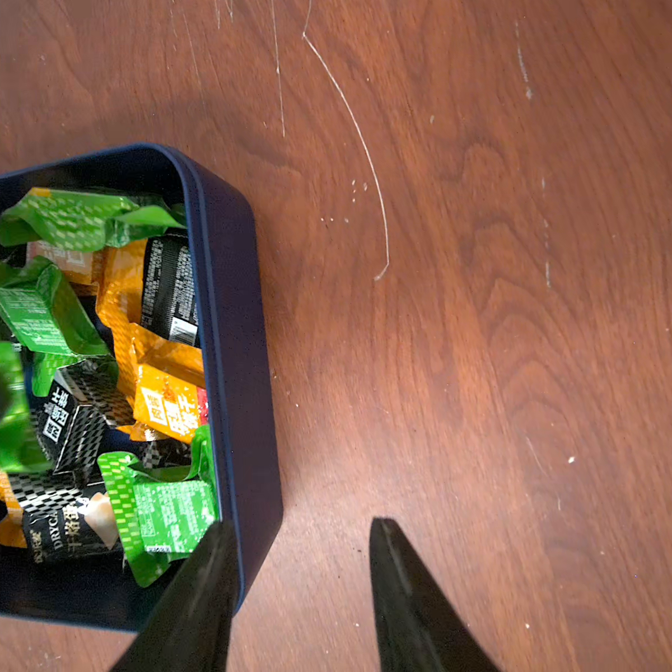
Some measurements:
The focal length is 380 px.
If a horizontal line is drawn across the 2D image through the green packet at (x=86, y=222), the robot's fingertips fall below it.
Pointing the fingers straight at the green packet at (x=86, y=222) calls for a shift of 103 mm to the left and 52 mm up.
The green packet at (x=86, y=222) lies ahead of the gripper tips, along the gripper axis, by 112 mm.
